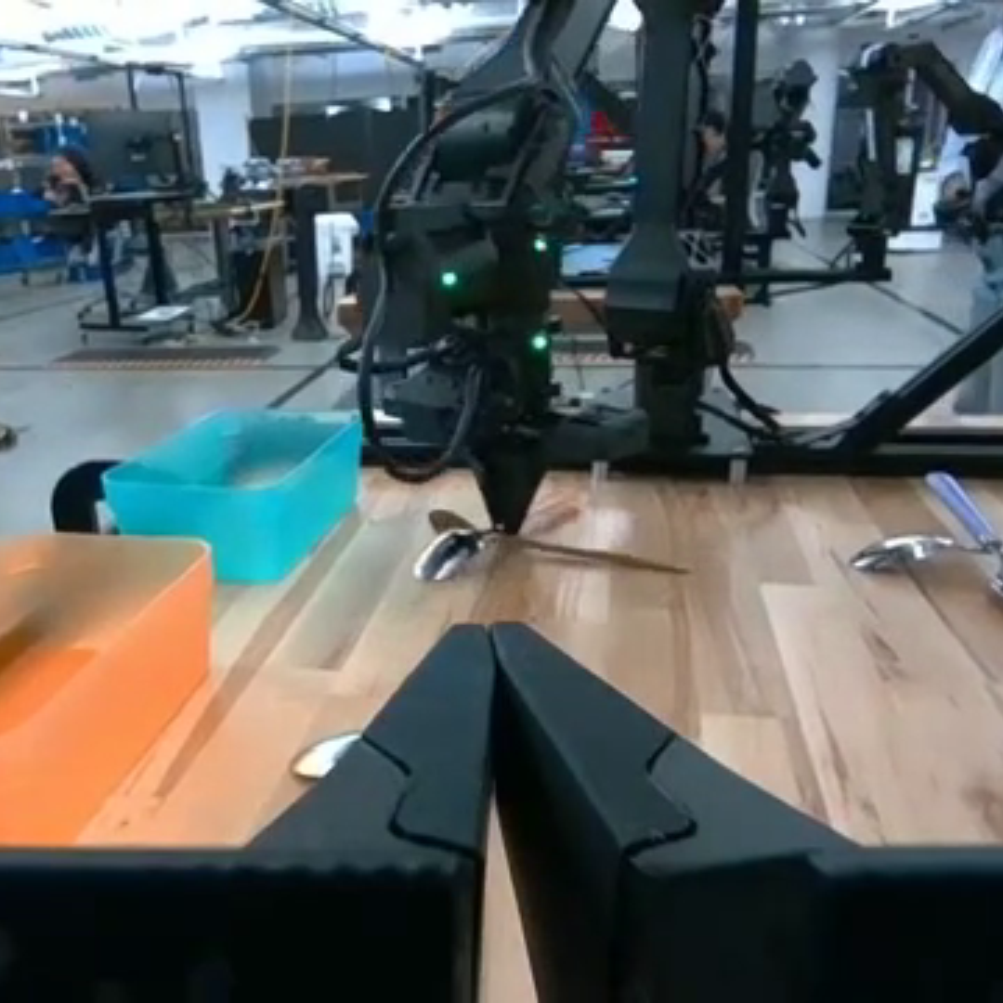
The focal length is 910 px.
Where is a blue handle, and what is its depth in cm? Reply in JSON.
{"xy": [943, 483], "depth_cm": 59.0}
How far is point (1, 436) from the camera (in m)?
3.945
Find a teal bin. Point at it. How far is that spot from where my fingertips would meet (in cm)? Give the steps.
Where the fingertips would meet: at (496, 668), depth ≈ 11.0 cm
Teal bin: at (213, 491), depth ≈ 56.2 cm
Forward = object depth - fingertip depth = 56.2 - 11.0 = 45.2 cm
Right of the fingertips ≈ -13.4 cm
Down from the fingertips ≈ -3.1 cm
Total distance = √(forward² + right² + down²) = √(45.2² + (-13.4)² + (-3.1)²) = 47.2 cm
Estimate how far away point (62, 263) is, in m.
5.495
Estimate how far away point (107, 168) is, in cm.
471.9
